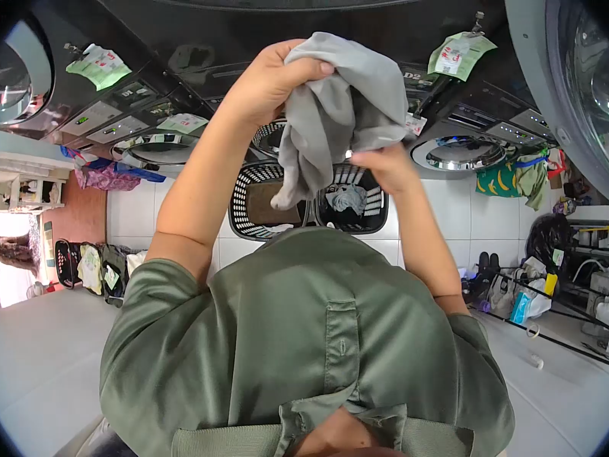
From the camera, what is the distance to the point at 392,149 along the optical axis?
27.2cm

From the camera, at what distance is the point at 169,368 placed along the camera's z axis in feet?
0.42

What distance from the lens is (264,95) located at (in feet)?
0.57

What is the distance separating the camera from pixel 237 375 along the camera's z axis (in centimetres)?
13.7

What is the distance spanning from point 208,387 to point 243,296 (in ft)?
0.28

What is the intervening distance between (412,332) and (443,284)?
0.15 m

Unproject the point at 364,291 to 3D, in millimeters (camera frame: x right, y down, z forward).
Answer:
(60, 63, 223)

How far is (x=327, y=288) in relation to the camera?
0.23 meters

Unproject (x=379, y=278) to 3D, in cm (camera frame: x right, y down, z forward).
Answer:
(7.9, 5.2, 23.6)

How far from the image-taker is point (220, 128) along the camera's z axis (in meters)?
0.20

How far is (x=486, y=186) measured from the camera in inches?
42.57

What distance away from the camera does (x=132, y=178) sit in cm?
145.0

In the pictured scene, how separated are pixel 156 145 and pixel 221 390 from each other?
1.36m

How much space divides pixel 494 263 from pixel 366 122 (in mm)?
1667

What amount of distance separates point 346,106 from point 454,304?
12.20 inches

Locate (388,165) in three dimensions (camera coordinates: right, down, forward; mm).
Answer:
(103, -78, 269)

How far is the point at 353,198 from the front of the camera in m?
1.35

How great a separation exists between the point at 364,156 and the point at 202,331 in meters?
0.25
